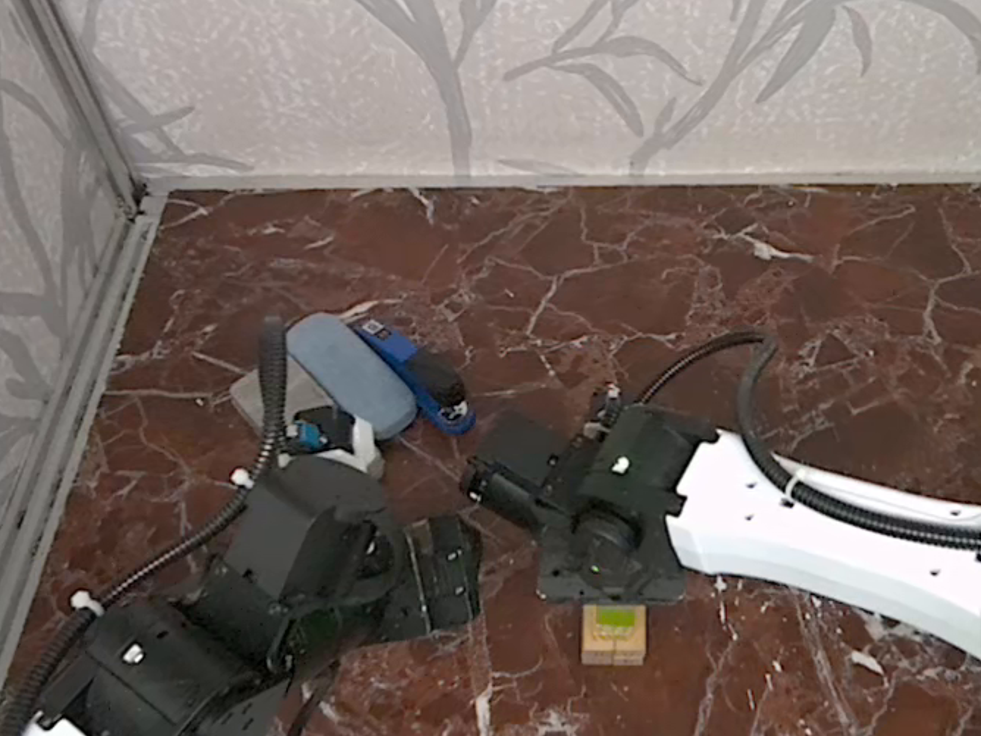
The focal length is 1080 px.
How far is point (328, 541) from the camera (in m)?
0.55
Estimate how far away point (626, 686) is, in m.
0.88
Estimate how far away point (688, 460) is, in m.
0.58
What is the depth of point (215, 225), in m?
1.21
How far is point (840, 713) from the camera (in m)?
0.86
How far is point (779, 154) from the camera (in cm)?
126.5
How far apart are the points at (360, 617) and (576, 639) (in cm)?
31.2
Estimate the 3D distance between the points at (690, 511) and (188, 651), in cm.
25.0
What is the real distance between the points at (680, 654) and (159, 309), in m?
0.65
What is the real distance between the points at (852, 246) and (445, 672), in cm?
62.2
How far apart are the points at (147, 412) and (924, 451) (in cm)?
74.8
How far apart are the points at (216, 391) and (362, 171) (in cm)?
33.8
